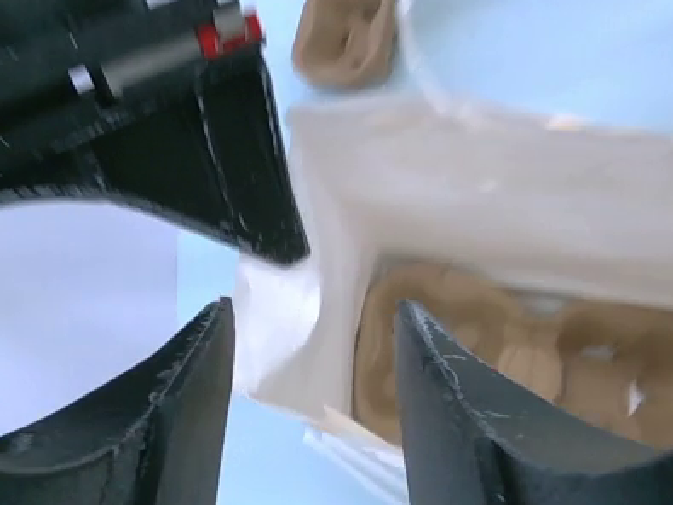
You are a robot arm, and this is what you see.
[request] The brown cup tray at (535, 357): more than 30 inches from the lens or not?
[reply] No.
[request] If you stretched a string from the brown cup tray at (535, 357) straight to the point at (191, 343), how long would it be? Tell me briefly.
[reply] Roughly 13.3 inches in a straight line.
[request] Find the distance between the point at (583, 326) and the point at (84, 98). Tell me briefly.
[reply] 13.6 inches
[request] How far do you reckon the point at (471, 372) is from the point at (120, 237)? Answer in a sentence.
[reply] It comes to 27.2 inches.
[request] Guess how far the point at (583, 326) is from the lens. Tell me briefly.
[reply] About 16.9 inches from the camera.
